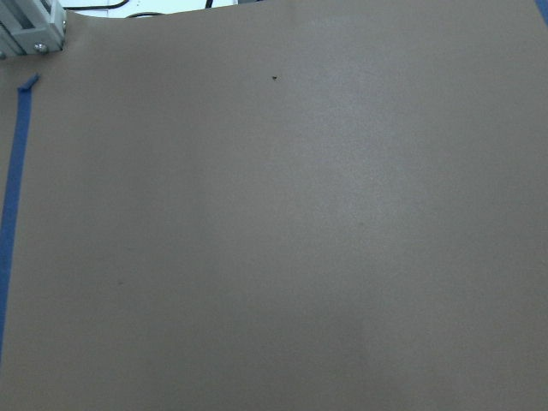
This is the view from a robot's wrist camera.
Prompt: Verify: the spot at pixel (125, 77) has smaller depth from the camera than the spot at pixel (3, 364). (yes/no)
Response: No

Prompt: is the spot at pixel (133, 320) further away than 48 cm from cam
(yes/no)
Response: No

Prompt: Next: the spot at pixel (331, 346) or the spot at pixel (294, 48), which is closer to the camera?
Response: The spot at pixel (331, 346)

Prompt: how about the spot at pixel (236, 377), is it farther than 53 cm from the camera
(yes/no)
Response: No

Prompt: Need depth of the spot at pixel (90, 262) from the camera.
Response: 24.5 cm

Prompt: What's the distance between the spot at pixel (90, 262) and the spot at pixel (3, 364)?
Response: 7.1 cm

